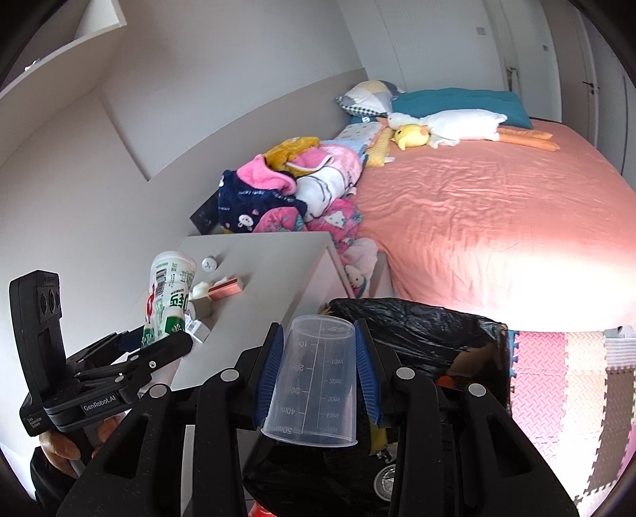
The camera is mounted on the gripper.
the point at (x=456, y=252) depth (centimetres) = 68
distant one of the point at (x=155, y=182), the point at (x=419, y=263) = point at (x=419, y=263)
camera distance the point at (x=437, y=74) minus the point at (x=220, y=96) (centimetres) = 104
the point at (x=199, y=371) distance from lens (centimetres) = 32
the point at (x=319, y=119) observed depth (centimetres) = 129
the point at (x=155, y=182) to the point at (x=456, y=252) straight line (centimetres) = 93
